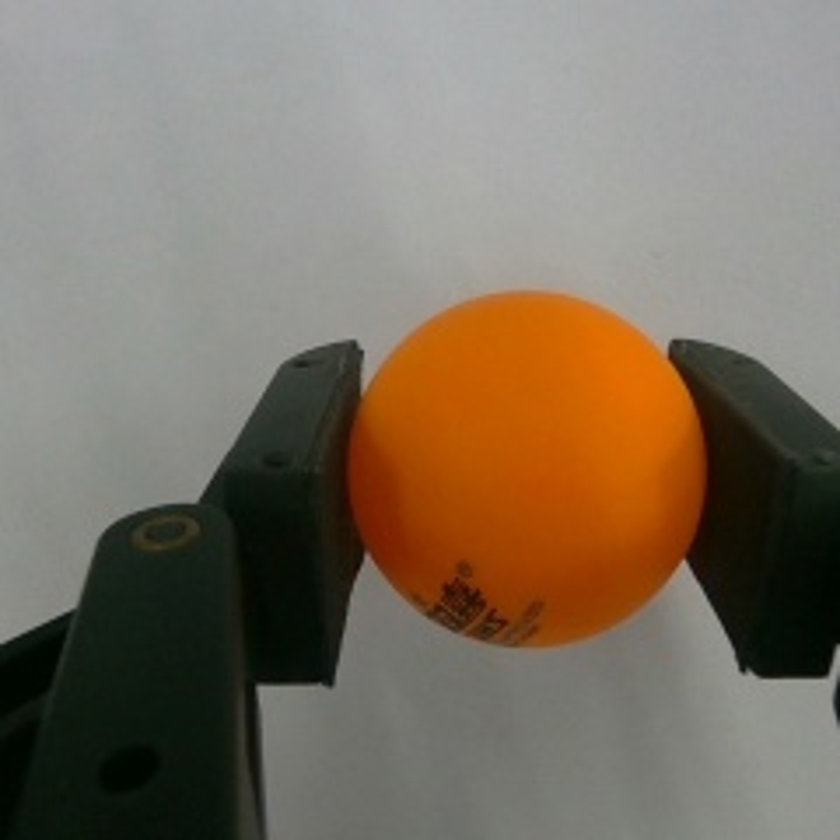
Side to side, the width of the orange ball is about 4.1 cm.
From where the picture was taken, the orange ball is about 8.0 cm away.
